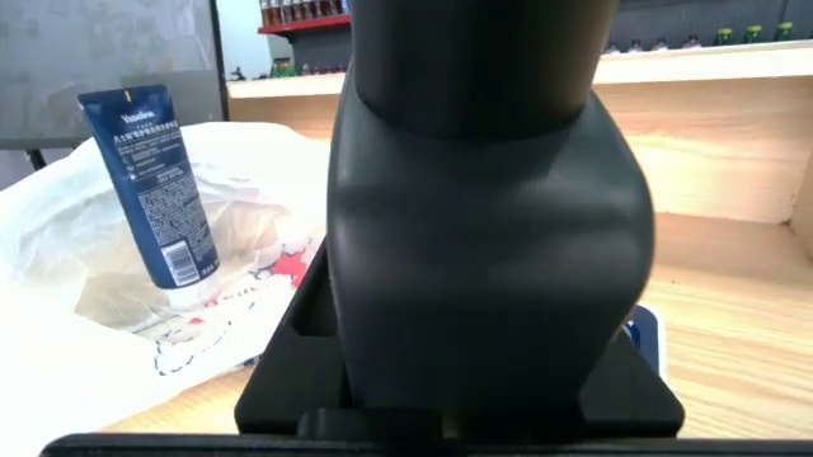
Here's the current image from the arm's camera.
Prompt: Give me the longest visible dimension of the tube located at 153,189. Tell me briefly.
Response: The estimated length of the tube located at 153,189 is 16.7 cm.

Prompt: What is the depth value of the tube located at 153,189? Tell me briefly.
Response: Along the camera's viewing axis, the tube located at 153,189 is 33.0 cm out.

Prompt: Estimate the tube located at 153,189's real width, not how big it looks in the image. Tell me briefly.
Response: To grasp the tube located at 153,189, the gripper must open about 6.4 cm.

